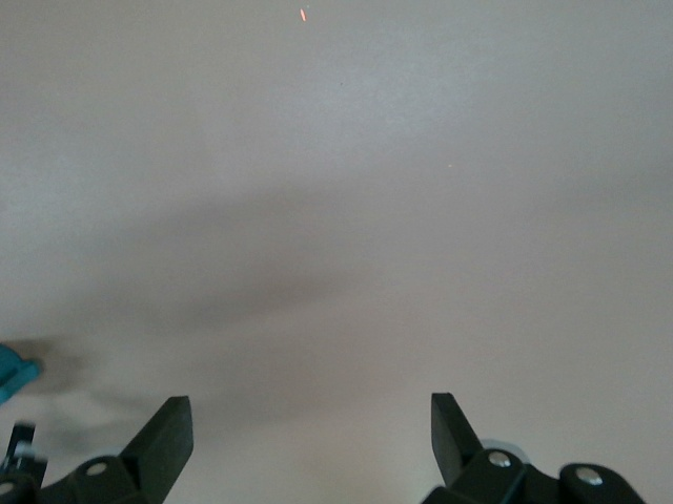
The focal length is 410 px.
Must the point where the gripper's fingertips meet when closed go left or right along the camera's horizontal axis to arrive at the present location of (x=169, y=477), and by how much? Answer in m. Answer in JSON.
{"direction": "left", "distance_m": 0.044}

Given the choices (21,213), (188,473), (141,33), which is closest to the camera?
(141,33)

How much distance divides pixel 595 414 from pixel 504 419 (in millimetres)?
132

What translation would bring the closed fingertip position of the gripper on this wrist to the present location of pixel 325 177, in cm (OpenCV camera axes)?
(-0.5, -14.7, 30.7)

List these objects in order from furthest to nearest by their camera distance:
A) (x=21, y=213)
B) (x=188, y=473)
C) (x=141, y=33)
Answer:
(x=188, y=473), (x=21, y=213), (x=141, y=33)

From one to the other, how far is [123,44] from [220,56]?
101 millimetres

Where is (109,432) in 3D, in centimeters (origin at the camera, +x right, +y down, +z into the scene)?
(-31.0, 24.2, 54.6)

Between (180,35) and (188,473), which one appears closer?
(180,35)

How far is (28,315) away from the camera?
1.633ft

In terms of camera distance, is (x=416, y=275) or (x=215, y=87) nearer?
(x=215, y=87)

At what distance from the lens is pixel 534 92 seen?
0.46m

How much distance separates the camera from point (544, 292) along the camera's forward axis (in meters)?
0.52

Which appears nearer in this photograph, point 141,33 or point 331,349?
point 141,33

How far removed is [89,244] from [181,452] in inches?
16.68

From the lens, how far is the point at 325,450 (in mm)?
568

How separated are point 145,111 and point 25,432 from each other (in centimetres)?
41.9

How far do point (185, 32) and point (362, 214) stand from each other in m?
0.27

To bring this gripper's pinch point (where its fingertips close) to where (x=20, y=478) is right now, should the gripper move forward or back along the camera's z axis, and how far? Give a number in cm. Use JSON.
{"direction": "back", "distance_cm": 6.3}

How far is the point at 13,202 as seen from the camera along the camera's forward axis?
1.516 feet

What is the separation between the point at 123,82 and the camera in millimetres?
435

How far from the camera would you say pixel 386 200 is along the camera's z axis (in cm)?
48.1

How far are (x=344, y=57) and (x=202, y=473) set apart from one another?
0.57 metres

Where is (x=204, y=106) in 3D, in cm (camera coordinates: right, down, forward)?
(-14.8, -16.2, 44.5)

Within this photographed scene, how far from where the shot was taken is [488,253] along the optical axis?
503 millimetres

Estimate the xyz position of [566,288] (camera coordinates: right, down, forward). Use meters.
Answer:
(0.292, 0.045, 0.519)

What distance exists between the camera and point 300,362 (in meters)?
0.53

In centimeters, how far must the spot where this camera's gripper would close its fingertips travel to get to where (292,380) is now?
39.3
